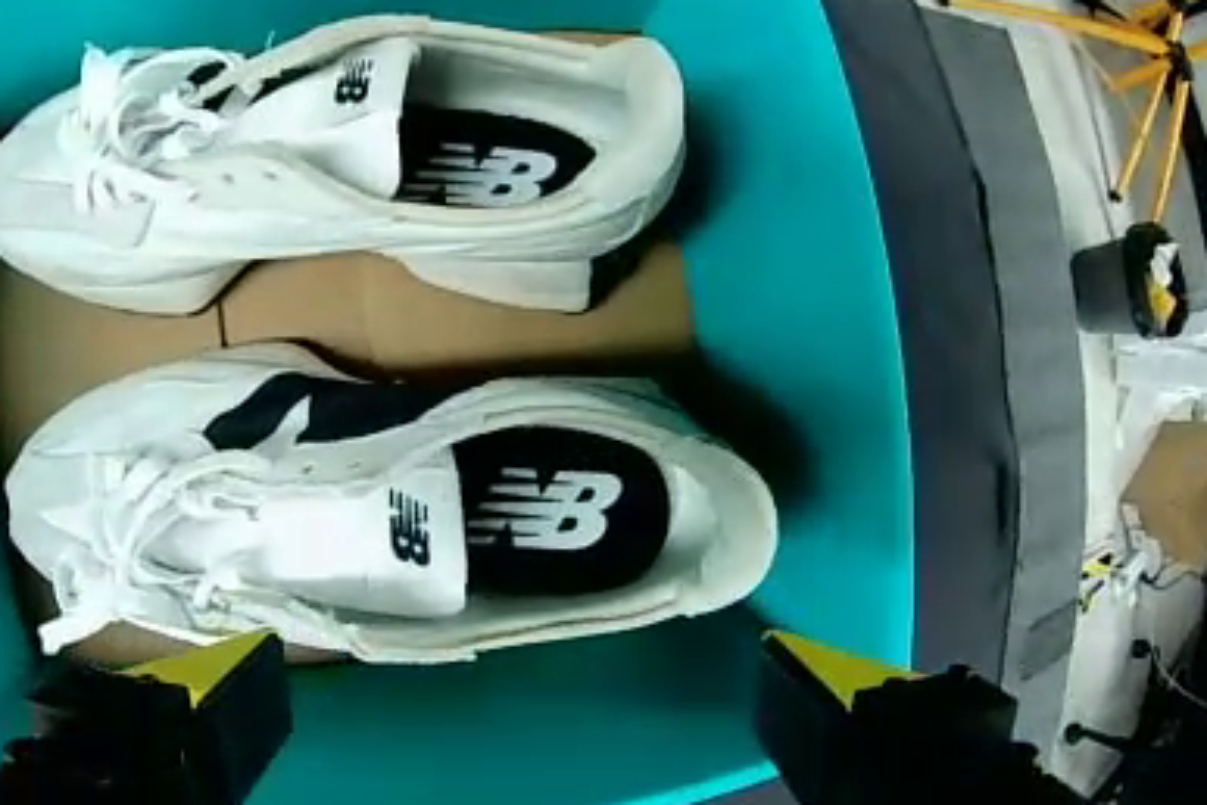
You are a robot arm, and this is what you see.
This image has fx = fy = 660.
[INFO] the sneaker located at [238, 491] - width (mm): 84
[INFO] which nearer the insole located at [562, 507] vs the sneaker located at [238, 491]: sneaker
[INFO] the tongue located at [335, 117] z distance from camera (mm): 171
